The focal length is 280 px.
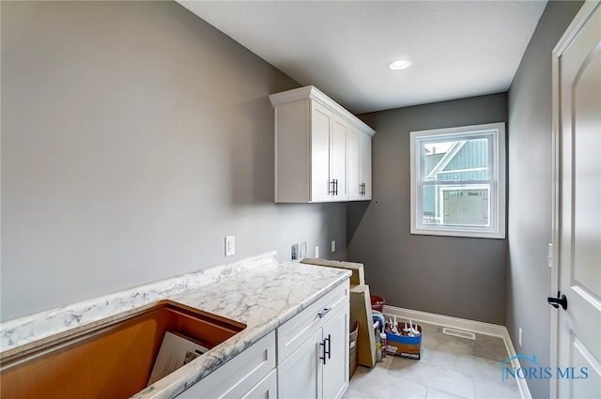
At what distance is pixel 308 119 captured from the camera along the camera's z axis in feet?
6.81

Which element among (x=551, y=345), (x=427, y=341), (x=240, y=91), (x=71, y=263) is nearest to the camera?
(x=71, y=263)

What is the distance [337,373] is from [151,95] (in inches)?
77.4

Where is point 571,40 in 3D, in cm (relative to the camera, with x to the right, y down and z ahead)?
(112, -65, 115)

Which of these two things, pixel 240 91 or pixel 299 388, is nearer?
pixel 299 388

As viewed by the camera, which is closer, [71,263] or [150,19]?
[71,263]

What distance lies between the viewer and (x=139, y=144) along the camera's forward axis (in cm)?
134

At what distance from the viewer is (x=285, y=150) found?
7.15 ft

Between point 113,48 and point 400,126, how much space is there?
2874mm

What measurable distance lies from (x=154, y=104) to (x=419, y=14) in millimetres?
1555

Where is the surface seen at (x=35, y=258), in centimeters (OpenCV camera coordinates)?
(-98, 22, 102)

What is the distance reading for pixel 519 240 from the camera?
2.17m

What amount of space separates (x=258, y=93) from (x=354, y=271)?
64.8 inches

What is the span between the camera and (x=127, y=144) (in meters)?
1.29

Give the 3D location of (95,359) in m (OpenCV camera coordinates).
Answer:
(-0.81, 0.63, 1.10)

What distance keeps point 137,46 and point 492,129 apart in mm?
3134

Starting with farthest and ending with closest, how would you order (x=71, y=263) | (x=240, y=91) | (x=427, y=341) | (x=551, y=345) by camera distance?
(x=427, y=341)
(x=240, y=91)
(x=551, y=345)
(x=71, y=263)

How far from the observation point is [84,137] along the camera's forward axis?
1.15m

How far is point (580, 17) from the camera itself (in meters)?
1.04

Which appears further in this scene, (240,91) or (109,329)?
(240,91)

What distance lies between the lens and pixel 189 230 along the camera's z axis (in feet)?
5.17

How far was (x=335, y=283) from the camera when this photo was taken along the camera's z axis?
169 cm

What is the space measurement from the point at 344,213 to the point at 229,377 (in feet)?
8.86
